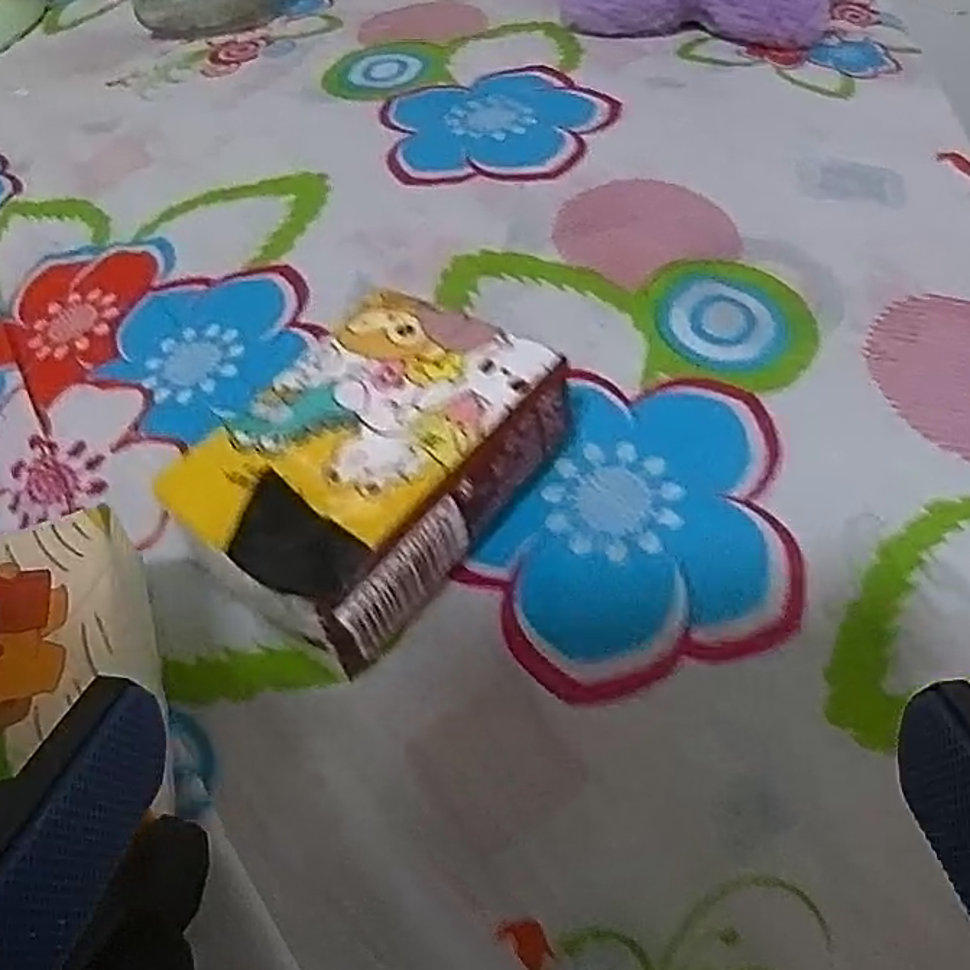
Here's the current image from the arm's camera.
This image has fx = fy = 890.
[request] Suppose a camera move to centre the yellow cartoon tissue pack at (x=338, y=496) is too small. Which side of centre will the yellow cartoon tissue pack still be on, right or left?
[reply] left
[request] Suppose a toy car drives from the yellow cartoon tissue pack straight to the photo's left side. Does it have to cross the middle of the photo?
[reply] no
